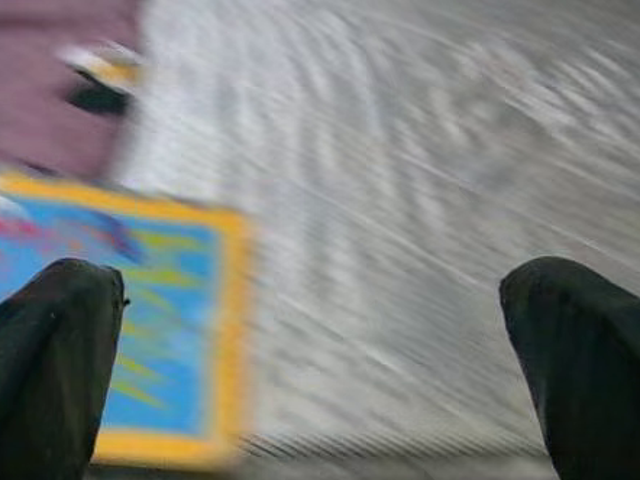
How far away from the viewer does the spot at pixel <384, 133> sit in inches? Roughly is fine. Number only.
20
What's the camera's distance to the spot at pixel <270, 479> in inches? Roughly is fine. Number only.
10
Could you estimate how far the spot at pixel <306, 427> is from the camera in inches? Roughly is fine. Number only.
11
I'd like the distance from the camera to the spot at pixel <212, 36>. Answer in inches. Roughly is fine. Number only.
25
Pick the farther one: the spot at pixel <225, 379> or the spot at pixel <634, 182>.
spot at pixel <634, 182>
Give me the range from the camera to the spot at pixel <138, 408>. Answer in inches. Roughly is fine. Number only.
10
